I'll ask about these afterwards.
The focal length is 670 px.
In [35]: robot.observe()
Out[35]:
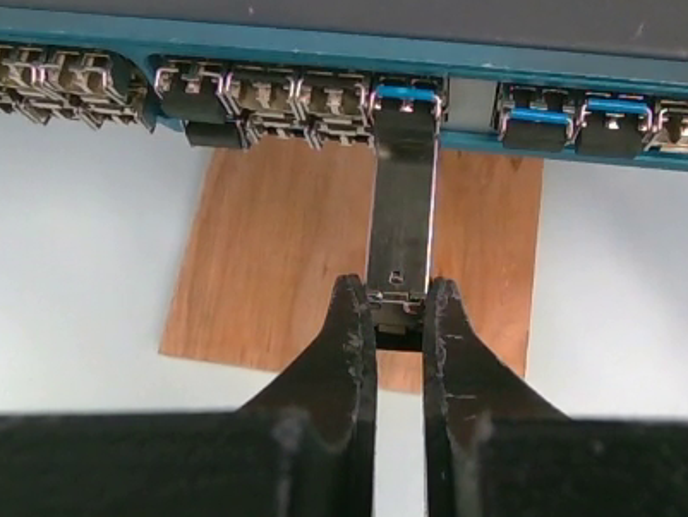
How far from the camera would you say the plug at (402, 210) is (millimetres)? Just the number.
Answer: 136
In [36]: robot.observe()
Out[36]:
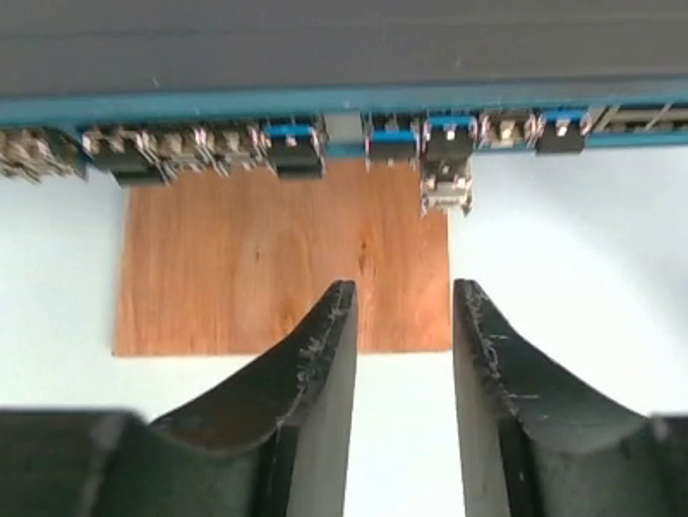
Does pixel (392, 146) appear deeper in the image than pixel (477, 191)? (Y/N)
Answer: N
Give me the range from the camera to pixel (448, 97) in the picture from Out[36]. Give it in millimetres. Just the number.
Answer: 156
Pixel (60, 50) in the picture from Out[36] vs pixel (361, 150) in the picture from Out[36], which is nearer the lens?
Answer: pixel (60, 50) in the picture from Out[36]
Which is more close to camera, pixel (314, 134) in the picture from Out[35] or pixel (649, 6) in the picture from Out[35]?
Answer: pixel (649, 6) in the picture from Out[35]
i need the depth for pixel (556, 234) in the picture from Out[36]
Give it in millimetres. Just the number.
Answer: 458
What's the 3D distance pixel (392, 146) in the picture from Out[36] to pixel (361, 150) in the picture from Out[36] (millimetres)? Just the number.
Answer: 27
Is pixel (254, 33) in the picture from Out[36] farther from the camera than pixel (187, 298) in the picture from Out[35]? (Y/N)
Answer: N
